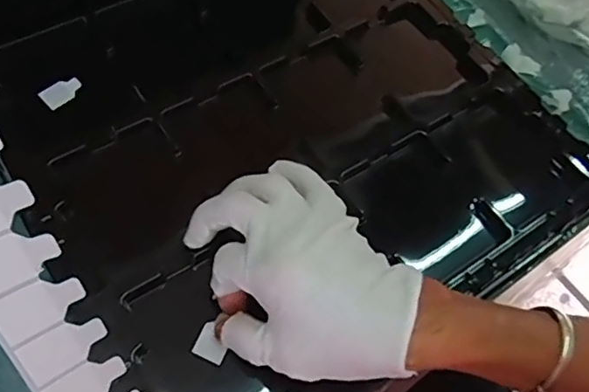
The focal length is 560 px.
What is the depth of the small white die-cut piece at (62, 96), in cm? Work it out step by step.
Endpoints: (44, 103), (80, 81)
Actual size ~ 3.1 cm
Apparent size = sqrt((80 - 44)**2 + (103 - 81)**2) = 42 px
Distance from the camera = focal length * actual size / apparent size = 560 * 3.1 / 42 = 41.3 cm
